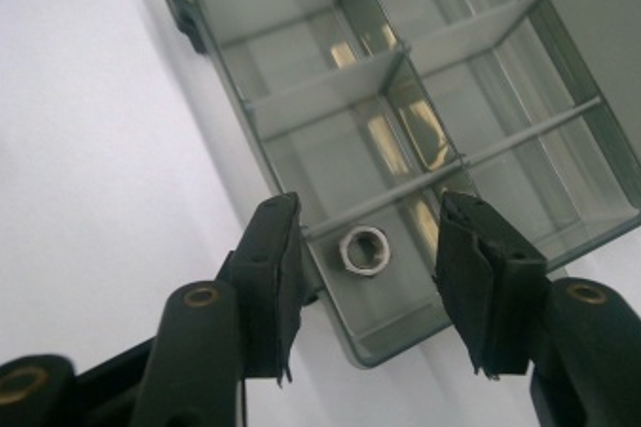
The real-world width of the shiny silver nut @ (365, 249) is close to 20 mm.
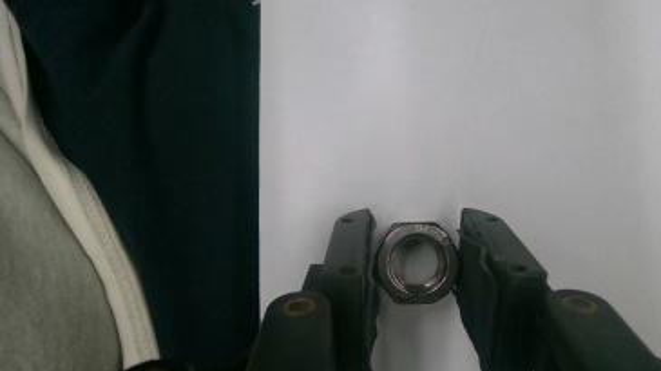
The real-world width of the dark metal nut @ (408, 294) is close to 18 mm.
